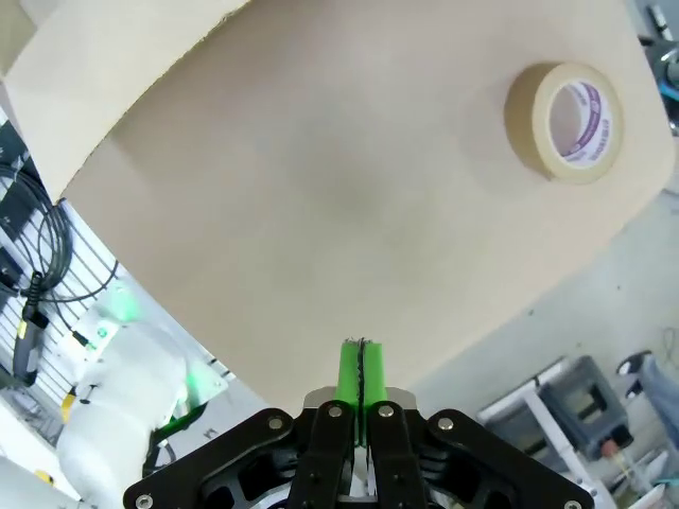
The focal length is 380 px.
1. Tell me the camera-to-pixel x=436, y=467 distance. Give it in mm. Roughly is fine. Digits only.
95
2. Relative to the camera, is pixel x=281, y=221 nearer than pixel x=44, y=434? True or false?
true
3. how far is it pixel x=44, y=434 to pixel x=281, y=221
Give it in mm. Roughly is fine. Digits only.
719
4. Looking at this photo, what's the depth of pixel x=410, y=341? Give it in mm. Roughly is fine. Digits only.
403
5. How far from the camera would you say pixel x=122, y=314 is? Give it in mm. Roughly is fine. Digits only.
507
